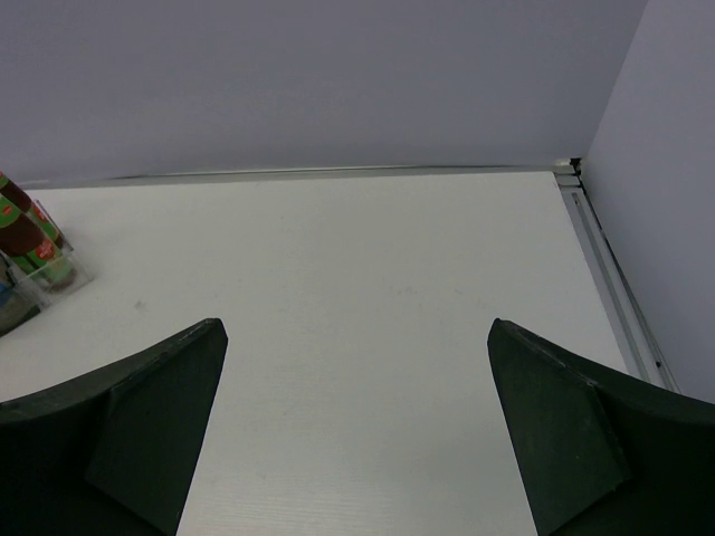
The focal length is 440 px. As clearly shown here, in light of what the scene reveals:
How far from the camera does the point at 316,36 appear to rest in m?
0.605

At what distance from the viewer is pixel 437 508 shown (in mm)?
417

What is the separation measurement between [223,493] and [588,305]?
473mm

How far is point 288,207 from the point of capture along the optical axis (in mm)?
709

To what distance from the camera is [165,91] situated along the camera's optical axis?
68.1 centimetres

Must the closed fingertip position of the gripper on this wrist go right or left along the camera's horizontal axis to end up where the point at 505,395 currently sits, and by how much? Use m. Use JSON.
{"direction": "right", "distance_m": 0.045}

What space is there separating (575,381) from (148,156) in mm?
841

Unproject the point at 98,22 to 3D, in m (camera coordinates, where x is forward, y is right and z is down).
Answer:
(0.602, -0.353, -0.337)

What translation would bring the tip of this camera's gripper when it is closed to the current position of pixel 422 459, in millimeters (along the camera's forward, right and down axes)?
(298, 71, 177)

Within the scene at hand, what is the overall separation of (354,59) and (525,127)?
11.58 inches

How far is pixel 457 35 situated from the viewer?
23.41 inches

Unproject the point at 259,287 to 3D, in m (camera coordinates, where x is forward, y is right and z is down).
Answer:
(0.608, -0.129, 0.029)

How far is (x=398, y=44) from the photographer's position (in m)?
0.608

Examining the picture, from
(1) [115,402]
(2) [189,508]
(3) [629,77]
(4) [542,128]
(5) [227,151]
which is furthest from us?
(5) [227,151]

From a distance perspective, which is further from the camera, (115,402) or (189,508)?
(189,508)

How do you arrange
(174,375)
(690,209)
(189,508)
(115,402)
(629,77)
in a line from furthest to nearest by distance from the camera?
(629,77) → (690,209) → (189,508) → (174,375) → (115,402)

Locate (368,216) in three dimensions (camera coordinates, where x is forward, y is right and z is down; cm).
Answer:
(68.0, 2.2, -7.7)

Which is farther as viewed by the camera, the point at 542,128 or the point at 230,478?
the point at 542,128

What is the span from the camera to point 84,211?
2.449 feet

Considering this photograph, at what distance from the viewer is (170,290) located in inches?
24.33

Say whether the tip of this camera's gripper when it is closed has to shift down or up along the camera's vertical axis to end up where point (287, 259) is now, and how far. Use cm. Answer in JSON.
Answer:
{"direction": "up", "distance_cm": 3.0}

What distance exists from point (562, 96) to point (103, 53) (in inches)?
26.88

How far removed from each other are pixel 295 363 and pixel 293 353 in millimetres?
14

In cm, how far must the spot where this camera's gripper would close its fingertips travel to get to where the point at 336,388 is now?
37.5

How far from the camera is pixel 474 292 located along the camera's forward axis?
0.574 meters

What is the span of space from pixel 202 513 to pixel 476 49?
0.658m
